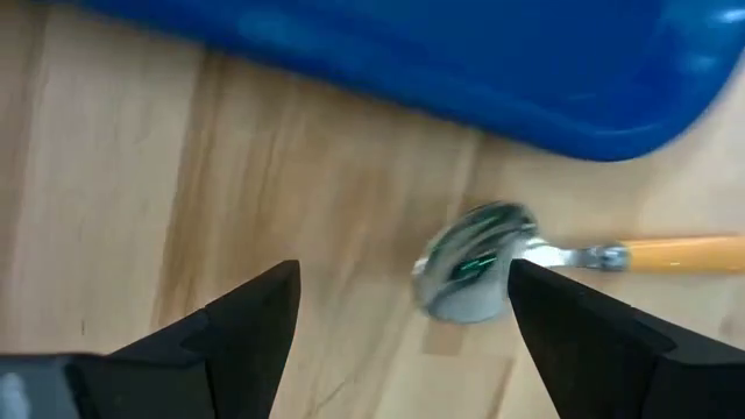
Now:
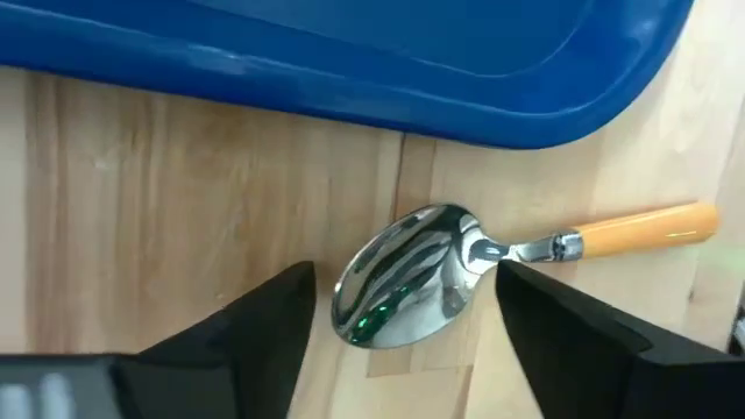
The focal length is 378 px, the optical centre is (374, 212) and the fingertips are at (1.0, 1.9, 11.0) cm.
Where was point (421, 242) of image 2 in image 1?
[485, 236]
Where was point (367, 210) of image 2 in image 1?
[442, 200]
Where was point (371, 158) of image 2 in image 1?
[452, 154]
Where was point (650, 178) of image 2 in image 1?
[696, 205]
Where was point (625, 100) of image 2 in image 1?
[680, 126]
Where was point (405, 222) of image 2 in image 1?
[474, 216]
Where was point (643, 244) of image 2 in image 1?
[684, 268]
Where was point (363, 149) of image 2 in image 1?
[447, 145]
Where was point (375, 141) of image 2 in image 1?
[458, 139]
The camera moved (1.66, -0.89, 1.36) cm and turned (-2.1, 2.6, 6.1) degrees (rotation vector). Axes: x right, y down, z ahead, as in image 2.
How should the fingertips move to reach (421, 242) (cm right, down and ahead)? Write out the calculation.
In image 1: (485, 236)
Lens distortion: small
With the camera's turn undone = (485, 236) rotated by (2.1, -2.6, -6.1) degrees = (468, 211)
Disparity in x = 468 - 421 = 47 px
Pixels from centre = 468 - 374 = 94 px
Depth = (focal length · move right - pixels from centre · move ahead) / disparity = (378 · 1.66 - 94 · 1.36) / 47 = (627.48 - 127.84) / 47 = 499.64 / 47 = 10.6 cm
Right of the camera = (x - centre x) · depth / focal length = (421 - 374) · 10.6 / 378 = 1.3 cm
Down from the camera = (y - centre y) · depth / focal length = (242 - 212) · 10.6 / 378 = 0.8 cm
From the fingertips = (right, down, depth) - fingertips = (1.3, 0.8, 10.6) - (1.0, 1.9, 11.0) = (0.3, -1.1, -0.4) cm
If I closed now, would that point be between the fingertips? maybe
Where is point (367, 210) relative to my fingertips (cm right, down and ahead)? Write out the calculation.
In image 1: (442, 200)
Lens distortion: small
With the camera's turn undone = (442, 200) rotated by (2.1, -2.6, -6.1) degrees = (422, 180)
Disparity in x = 422 - 367 = 55 px
Pixels from centre = 422 - 374 = 48 px
Depth = (focal length · move right - pixels from centre · move ahead) / disparity = (378 · 1.66 - 48 · 1.36) / 55 = (627.48 - 65.28) / 55 = 562.2 / 55 = 10.2 cm
Right of the camera = (x - centre x) · depth / focal length = (367 - 374) · 10.2 / 378 = -0.2 cm
Down from the camera = (y - centre y) · depth / focal length = (210 - 212) · 10.2 / 378 = -0.1 cm
From the fingertips = (right, down, depth) - fingertips = (-0.2, -0.1, 10.2) - (1.0, 1.9, 11.0) = (-1.2, -2.0, -0.8) cm
If I closed now, would that point be between the fingertips? no
